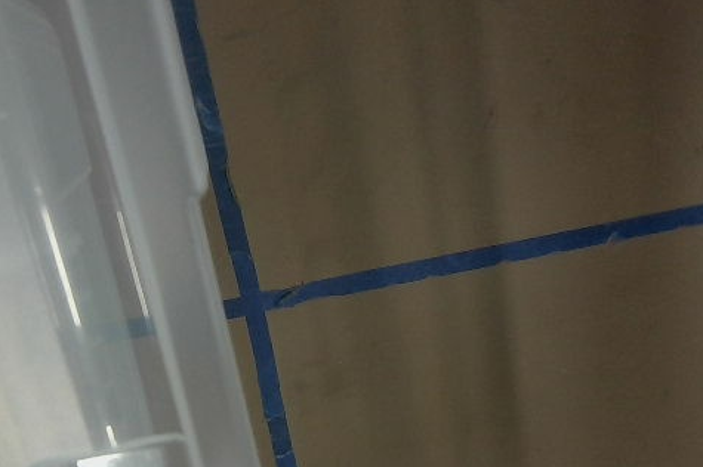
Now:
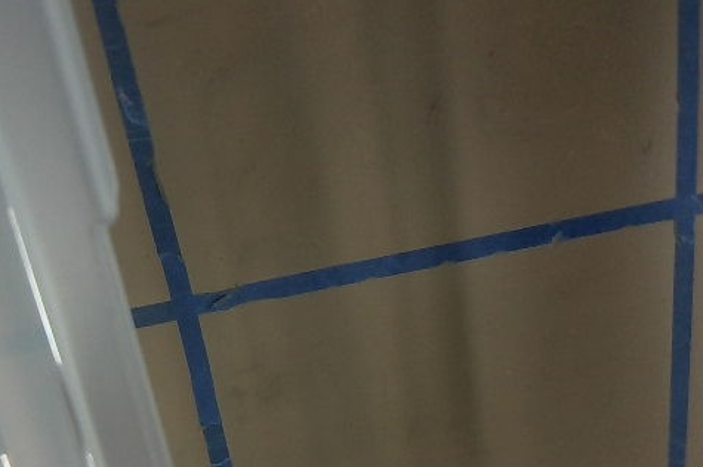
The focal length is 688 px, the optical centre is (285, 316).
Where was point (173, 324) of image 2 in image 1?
[242, 320]
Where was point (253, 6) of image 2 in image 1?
[322, 20]
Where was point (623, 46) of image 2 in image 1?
[676, 52]
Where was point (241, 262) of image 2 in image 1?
[306, 260]
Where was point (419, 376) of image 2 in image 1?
[476, 372]
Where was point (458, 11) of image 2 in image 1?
[515, 21]
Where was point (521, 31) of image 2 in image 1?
[576, 40]
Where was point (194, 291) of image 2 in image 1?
[262, 288]
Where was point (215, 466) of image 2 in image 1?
[277, 457]
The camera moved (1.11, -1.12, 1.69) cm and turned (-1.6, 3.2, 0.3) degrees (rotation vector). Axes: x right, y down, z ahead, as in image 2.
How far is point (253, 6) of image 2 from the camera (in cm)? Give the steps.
In image 1: (322, 20)
Lens distortion: small
Corrected for the turn = (322, 20) rotated by (1.6, -3.2, -0.3) degrees = (282, -3)
Shift in x = 282 − 253 = 29 px
Pixels from centre = 282 − 285 = -3 px
Depth = (focal length × move right − pixels from centre × move ahead) / shift = (688 × 1.11 − (-3) × 1.69) / 29 = (763.68 − (-5.07)) / 29 = 768.75 / 29 = 26.5 cm
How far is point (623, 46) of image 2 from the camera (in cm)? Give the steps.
In image 1: (676, 52)
Lens distortion: small
Corrected for the turn = (676, 52) rotated by (1.6, -3.2, -0.3) degrees = (629, 36)
Shift in y = 36 − 46 = -10 px
Pixels from centre = 36 − 316 = -280 px
Depth = (focal length × move down − pixels from centre × move ahead) / shift = (688 × (-1.12) − (-280) × 1.69) / (-10) = (-770.56 − (-473.2)) / (-10) = -297.36 / (-10) = 29.7 cm
